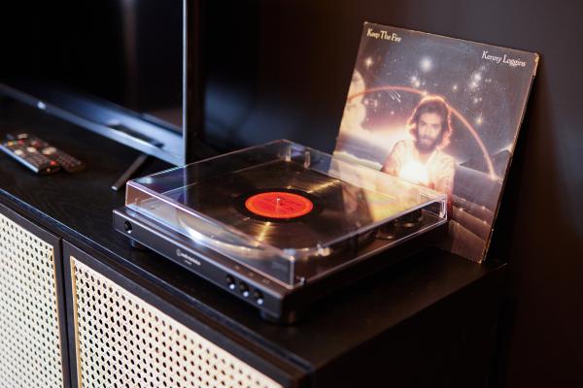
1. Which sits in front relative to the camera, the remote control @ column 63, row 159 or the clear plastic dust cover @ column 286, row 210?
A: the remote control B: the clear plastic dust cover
B: the clear plastic dust cover
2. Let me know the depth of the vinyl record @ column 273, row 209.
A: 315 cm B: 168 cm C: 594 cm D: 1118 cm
B: 168 cm
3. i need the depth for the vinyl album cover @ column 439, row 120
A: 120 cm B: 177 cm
B: 177 cm
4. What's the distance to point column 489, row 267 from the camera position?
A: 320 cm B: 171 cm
B: 171 cm
